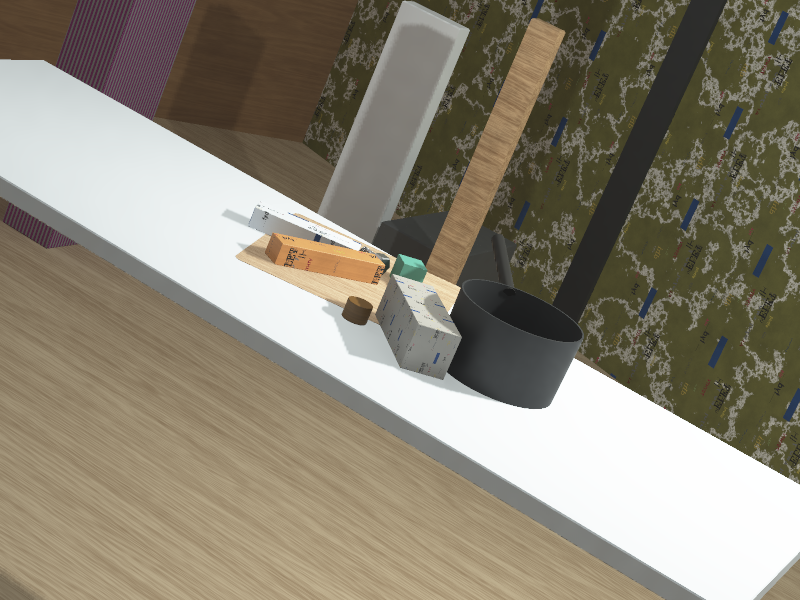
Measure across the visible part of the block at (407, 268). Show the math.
True span ≈ 5.3 cm
Opposite edges: (394, 265), (425, 274)
Apparent span = √((425 − 394)² + (274 − 265)²) = 32 px
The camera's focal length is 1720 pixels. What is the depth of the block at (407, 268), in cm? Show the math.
Distance from the camera = focal length × true span / apparent span = 1720 × 5.3 / 32 = 284.9 cm
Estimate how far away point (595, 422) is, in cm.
261.8
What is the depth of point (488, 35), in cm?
630.9
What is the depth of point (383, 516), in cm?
409.9
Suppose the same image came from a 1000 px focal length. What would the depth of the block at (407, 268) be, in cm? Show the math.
Distance from the camera = focal length × true span / apparent span = 1000 × 5.3 / 32 = 165.6 cm
